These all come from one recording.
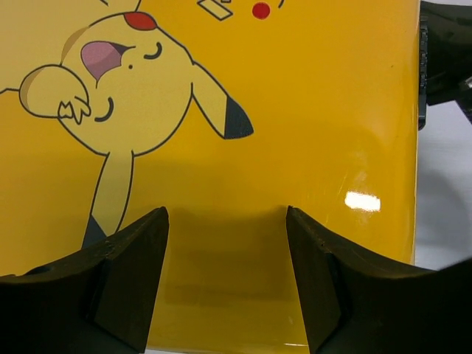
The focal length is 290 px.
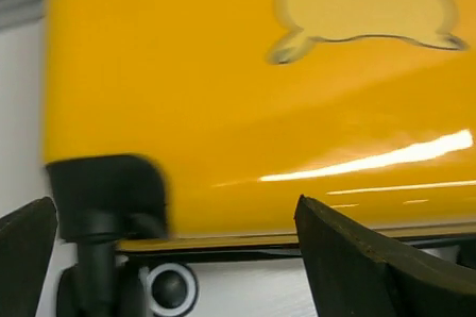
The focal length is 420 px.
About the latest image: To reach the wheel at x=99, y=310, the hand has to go left.
